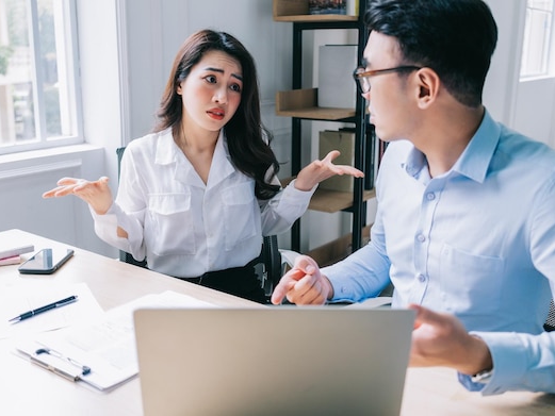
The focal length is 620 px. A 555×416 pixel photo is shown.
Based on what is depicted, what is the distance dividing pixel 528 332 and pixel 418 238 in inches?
10.5

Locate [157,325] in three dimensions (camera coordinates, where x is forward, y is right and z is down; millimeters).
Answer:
(702, -137, 133)

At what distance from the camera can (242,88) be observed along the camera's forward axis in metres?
1.90

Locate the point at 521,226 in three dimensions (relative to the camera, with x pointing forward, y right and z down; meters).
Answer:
(1.08, 0.42, 0.03)

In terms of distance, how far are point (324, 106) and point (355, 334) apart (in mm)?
2552

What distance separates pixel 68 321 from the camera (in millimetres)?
1217

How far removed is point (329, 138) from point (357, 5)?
0.69 meters

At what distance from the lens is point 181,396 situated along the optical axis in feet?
2.44

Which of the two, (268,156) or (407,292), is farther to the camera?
(268,156)

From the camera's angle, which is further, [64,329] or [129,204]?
[129,204]

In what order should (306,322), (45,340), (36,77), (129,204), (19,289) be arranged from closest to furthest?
(306,322) < (45,340) < (19,289) < (129,204) < (36,77)

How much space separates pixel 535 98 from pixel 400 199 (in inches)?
216

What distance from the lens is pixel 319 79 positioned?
3.16m

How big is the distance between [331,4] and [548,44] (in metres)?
4.57

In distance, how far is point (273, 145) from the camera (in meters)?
3.23

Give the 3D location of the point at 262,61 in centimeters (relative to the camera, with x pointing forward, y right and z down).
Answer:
(307, -7, -73)

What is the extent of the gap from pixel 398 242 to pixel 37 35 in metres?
1.85

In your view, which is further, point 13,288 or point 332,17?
point 332,17

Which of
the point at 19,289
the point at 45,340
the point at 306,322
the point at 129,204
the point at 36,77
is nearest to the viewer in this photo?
the point at 306,322

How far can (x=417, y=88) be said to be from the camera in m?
1.15

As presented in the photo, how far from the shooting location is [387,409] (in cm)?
76

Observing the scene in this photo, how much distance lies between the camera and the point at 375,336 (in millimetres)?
700

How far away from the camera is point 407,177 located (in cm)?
131
